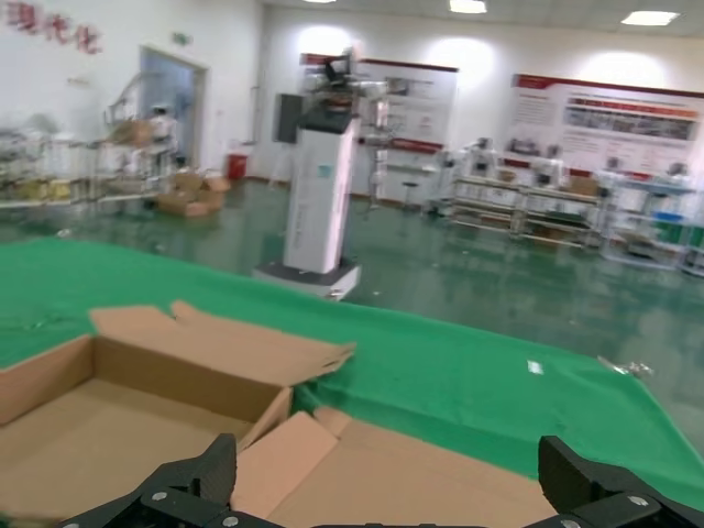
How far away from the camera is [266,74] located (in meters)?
6.68

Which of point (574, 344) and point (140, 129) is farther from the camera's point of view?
point (140, 129)

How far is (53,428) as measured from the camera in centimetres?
41.3

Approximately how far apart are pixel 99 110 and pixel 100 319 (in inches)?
211.54

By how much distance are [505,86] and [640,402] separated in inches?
245.95

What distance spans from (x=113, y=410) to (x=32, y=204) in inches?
179.75

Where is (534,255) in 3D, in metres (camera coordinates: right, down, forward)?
(2.095, -0.126, 5.012)

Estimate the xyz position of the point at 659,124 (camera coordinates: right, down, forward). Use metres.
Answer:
(4.019, -1.868, 5.612)

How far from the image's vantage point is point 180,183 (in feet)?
16.69

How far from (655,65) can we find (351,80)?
5130 millimetres

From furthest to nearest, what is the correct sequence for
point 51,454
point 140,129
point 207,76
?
point 207,76 > point 140,129 > point 51,454

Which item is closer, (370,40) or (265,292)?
(265,292)

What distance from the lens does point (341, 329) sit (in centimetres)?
72.7

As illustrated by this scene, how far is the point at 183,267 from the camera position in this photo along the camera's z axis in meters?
0.90

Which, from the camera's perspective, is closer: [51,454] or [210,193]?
[51,454]

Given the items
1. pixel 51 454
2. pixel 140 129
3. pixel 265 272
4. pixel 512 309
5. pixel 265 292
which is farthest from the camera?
pixel 140 129

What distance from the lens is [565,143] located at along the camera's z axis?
5906mm

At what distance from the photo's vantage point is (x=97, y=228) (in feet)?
12.97

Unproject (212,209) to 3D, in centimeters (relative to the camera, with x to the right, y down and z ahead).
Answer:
(-170.3, -68.6, 518.4)

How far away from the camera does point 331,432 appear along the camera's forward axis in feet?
1.49

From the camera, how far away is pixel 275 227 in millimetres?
4781

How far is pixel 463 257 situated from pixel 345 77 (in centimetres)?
252.1

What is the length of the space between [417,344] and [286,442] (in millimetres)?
358
